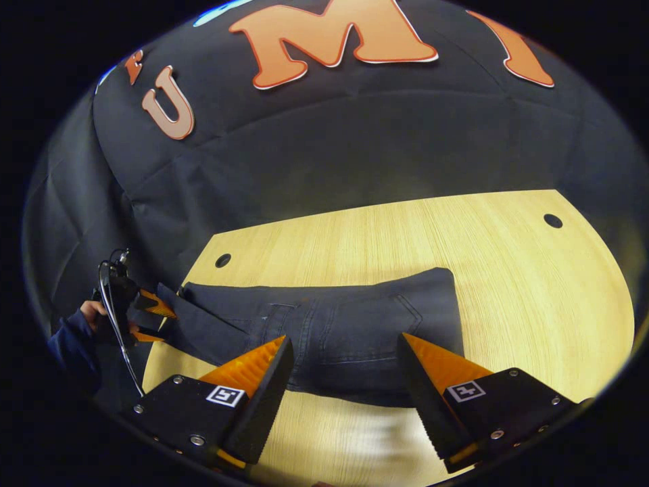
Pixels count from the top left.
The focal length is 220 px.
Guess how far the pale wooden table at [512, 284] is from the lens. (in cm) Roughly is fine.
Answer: 24 cm.
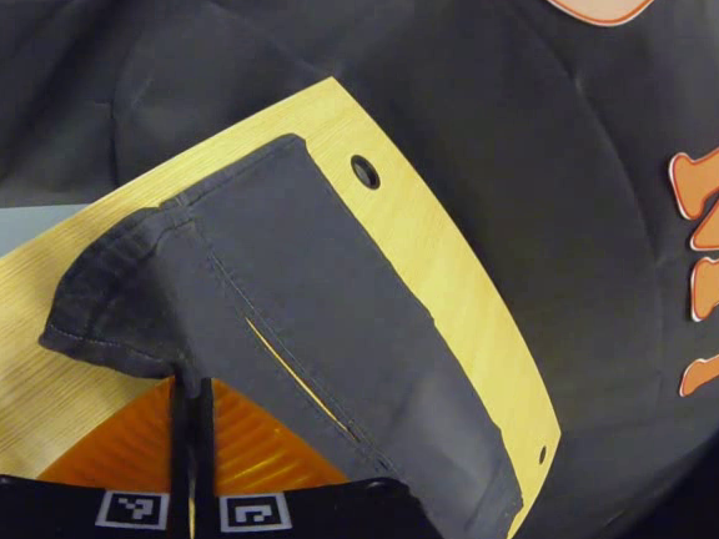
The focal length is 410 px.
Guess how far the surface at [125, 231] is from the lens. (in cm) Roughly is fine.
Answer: 24 cm.
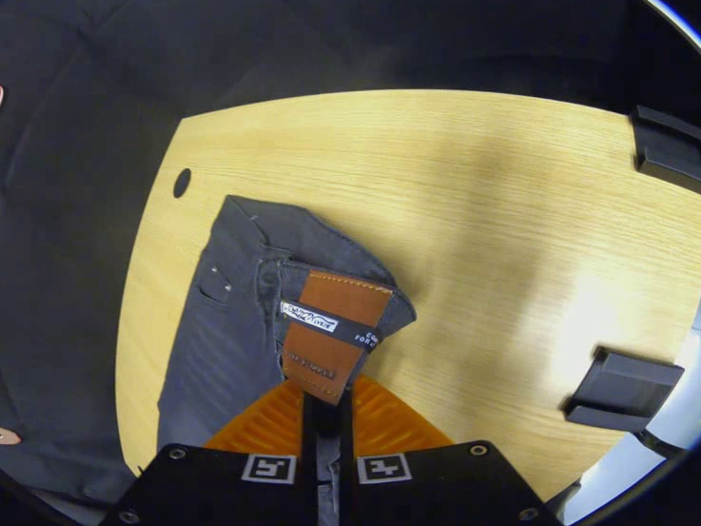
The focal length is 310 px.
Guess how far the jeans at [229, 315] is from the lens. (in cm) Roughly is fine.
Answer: 30 cm.
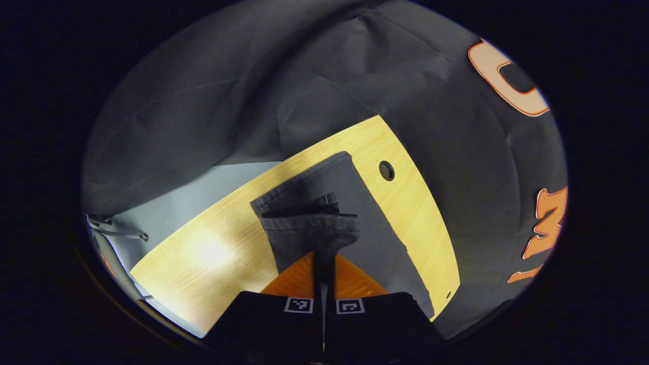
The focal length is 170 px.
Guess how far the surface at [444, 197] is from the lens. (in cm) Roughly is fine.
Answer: 46 cm.
